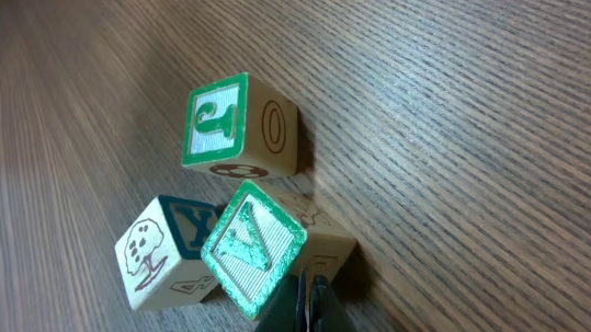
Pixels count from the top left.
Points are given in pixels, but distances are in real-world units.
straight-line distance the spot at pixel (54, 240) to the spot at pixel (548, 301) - 26.5cm
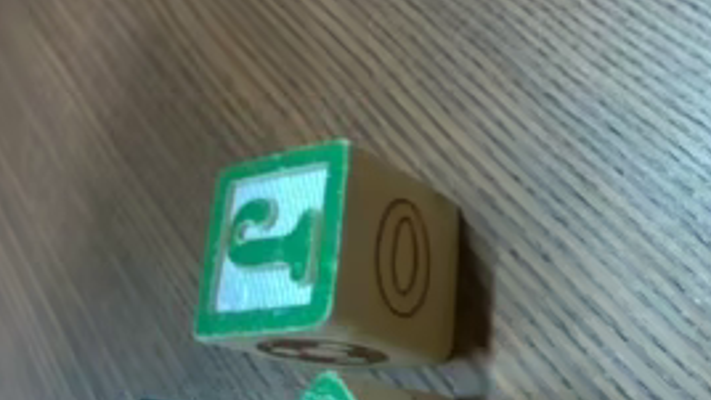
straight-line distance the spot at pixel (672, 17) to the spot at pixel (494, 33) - 3.6cm
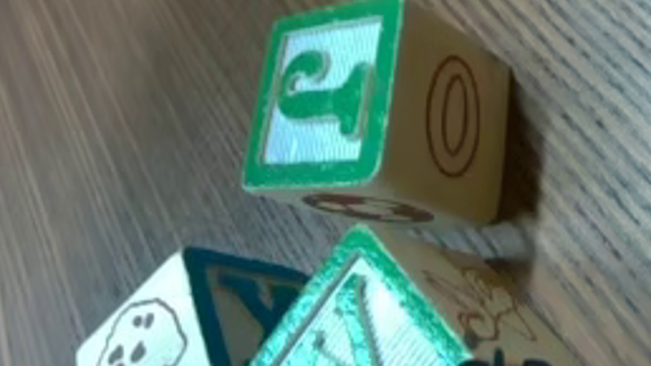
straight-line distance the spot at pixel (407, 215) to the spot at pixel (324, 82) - 2.6cm
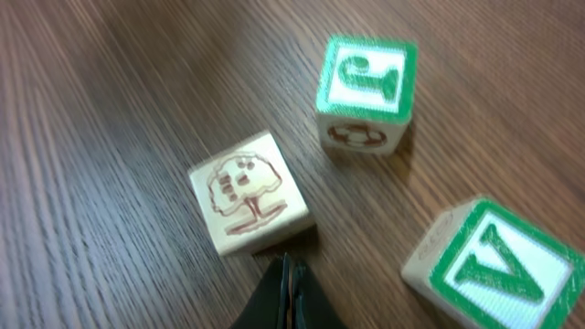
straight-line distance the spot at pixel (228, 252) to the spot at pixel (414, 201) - 7.1cm
